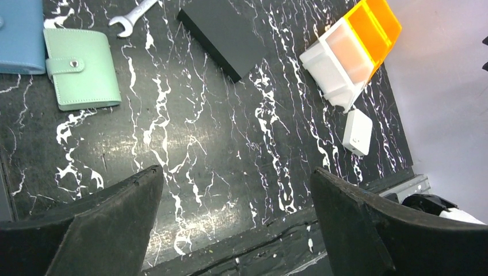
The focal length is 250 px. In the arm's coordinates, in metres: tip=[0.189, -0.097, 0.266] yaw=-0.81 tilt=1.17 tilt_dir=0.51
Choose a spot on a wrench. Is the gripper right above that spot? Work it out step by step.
Wrench: pixel (128, 19)
Going straight down, the gripper lands at: (147, 186)
Gap right in the picture ≈ -0.053 m
Gap up in the picture ≈ 0.259 m
Picture right, in the arm's axes = (cos(yaw), sin(yaw)) = (cos(-0.81), sin(-0.81)) = (0.689, -0.724)
Picture up, in the arm's axes = (-sin(yaw), cos(yaw)) = (0.724, 0.689)
Move = gap right · picture right + gap up · picture up = -0.053 · (0.689, -0.724) + 0.259 · (0.724, 0.689) = (0.151, 0.217) m
Target = tip + move = (0.189, -0.097) + (0.151, 0.217) = (0.340, 0.120) m
Length of the move = √(0.151² + 0.217²) = 0.264 m
Lined up (within 0.02 m)? 0.264 ≥ 0.02, so no
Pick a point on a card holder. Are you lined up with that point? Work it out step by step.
Card holder: pixel (80, 61)
Going straight down, the gripper lands at: (147, 186)
Gap right in the picture ≈ -0.105 m
Gap up in the picture ≈ 0.158 m
Picture right, in the arm's axes = (cos(yaw), sin(yaw)) = (cos(-0.81), sin(-0.81)) = (0.689, -0.724)
Picture up, in the arm's axes = (-sin(yaw), cos(yaw)) = (0.724, 0.689)
Move = gap right · picture right + gap up · picture up = -0.105 · (0.689, -0.724) + 0.158 · (0.724, 0.689) = (0.042, 0.185) m
Target = tip + move = (0.189, -0.097) + (0.042, 0.185) = (0.231, 0.088) m
Length of the move = √(0.042² + 0.185²) = 0.190 m
Lined up (within 0.02 m)? 0.190 ≥ 0.02, so no
